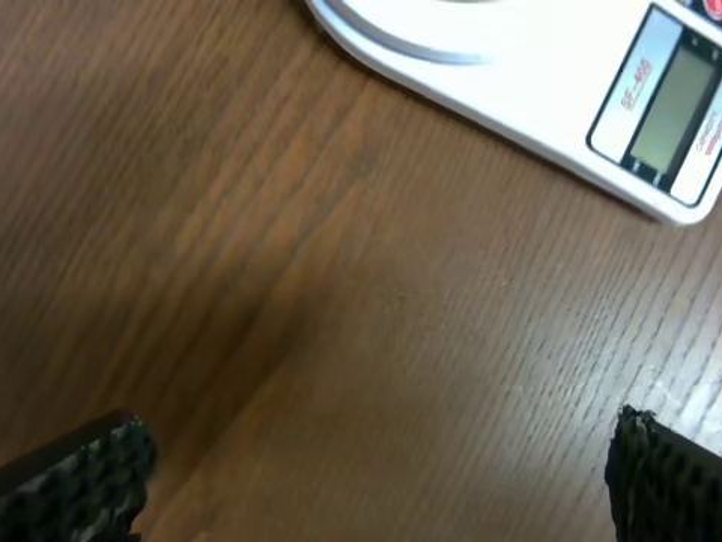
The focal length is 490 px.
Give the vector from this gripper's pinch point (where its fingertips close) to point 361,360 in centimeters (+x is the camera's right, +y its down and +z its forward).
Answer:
(-0.3, 0.5, 11.6)

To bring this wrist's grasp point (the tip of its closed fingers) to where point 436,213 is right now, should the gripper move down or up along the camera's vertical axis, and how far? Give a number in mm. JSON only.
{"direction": "up", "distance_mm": 59}

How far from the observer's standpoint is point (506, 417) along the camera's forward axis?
20.6cm

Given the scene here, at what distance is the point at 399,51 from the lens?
0.20 meters

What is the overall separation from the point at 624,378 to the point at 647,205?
0.244 ft

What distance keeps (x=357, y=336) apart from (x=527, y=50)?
0.14 m

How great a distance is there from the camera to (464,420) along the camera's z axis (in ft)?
0.68

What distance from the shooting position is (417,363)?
0.21 m

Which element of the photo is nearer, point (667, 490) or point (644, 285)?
point (667, 490)

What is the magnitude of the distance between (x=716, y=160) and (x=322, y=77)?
0.17 meters

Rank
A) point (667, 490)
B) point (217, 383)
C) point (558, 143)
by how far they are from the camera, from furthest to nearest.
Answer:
point (217, 383) → point (558, 143) → point (667, 490)

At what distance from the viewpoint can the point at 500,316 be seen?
21.0 cm

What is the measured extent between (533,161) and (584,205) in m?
0.03

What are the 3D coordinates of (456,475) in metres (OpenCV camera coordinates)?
(0.041, 0.087, 0.205)

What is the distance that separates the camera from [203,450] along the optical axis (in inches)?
8.33

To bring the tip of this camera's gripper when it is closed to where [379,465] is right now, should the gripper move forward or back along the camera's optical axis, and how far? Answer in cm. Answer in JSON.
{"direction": "forward", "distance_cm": 11.2}

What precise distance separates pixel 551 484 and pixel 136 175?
22.6 cm

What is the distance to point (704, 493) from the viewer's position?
0.07 m

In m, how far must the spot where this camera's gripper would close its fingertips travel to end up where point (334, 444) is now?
0.12

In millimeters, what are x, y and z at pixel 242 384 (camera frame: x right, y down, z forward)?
(-51, 49, 213)

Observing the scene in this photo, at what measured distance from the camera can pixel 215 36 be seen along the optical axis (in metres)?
0.23

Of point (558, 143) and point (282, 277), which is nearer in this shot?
point (558, 143)

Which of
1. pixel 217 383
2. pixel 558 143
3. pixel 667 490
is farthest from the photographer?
pixel 217 383

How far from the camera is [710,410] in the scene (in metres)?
0.20

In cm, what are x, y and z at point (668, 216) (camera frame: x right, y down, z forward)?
(12.7, -2.3, 19.4)

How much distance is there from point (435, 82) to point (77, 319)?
18.4cm
